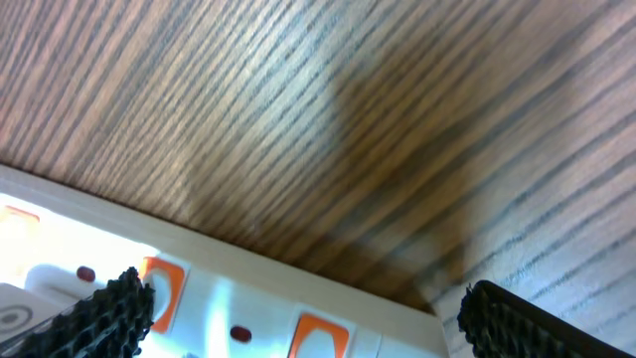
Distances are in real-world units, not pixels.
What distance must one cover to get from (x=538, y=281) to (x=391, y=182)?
0.181 ft

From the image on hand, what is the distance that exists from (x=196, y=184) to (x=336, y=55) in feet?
0.211

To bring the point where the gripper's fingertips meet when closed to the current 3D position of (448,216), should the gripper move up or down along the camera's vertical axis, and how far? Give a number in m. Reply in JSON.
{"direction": "up", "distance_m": 0.023}

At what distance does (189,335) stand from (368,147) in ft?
0.262

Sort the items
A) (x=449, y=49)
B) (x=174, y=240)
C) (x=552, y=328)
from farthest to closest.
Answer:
(x=174, y=240) → (x=449, y=49) → (x=552, y=328)

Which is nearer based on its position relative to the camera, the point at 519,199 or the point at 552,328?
the point at 552,328

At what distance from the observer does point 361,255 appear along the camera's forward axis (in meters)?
0.108

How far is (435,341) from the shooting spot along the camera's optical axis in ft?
0.314

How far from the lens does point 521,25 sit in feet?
0.271

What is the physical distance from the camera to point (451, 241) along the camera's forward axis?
0.101 metres

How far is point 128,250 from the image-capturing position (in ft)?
0.339

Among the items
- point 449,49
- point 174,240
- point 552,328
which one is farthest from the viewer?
point 174,240

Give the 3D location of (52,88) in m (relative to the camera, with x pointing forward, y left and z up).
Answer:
(0.115, 0.095, 0.032)

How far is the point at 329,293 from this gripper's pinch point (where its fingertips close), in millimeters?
10

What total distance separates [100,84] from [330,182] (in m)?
0.087

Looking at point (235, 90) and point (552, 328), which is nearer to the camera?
point (552, 328)

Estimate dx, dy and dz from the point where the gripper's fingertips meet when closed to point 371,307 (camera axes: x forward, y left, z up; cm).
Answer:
(0.7, -1.8, -0.6)

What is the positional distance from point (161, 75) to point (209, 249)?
0.060 meters

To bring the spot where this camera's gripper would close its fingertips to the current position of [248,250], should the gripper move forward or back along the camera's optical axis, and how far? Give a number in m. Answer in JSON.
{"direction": "forward", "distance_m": 0.021}

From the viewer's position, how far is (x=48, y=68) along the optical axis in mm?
113

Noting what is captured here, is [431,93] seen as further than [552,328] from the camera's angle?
Yes

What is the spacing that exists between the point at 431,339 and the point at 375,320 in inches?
0.69

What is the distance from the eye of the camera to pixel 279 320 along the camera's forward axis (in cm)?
9.6

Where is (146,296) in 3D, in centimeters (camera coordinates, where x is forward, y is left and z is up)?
(9.2, 4.8, -3.4)

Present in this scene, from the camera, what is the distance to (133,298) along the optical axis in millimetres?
84

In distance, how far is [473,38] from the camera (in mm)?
85

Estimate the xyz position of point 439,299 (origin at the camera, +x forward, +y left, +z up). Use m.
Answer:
(0.107, -0.042, -0.041)
